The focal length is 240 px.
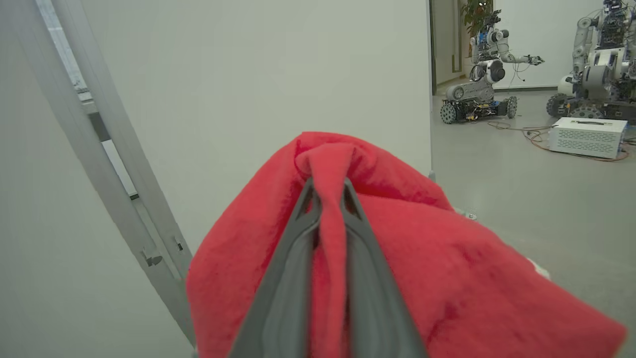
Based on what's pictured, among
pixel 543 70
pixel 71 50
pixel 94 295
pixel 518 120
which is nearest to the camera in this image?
pixel 71 50

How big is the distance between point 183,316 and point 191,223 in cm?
19.7

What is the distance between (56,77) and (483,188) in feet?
5.925

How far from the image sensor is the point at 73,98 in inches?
13.22

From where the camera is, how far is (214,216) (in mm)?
488

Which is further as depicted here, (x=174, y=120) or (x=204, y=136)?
(x=204, y=136)

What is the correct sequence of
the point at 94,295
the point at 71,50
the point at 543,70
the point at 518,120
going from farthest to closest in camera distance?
the point at 543,70
the point at 518,120
the point at 94,295
the point at 71,50

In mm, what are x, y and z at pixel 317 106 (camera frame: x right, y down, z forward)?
(1, -166, 611)

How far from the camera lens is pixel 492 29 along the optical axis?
226.5cm

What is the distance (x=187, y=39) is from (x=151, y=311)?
0.504 m

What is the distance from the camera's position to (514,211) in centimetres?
118.0

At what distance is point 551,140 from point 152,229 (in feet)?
7.962

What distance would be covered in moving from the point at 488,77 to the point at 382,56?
7.784ft

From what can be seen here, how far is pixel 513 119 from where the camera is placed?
243.4 cm

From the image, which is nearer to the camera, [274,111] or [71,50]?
[71,50]

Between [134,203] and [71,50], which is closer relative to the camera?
[71,50]

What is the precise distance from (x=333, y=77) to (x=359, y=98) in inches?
4.44

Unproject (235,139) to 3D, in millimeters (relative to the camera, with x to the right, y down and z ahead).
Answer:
(-166, -65, 492)

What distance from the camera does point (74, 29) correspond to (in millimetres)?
322

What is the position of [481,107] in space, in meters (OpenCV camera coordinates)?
(1.687, -0.662, 2.446)

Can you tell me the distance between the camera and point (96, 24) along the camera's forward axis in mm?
337

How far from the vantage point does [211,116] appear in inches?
18.00

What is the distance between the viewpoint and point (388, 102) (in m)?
0.790
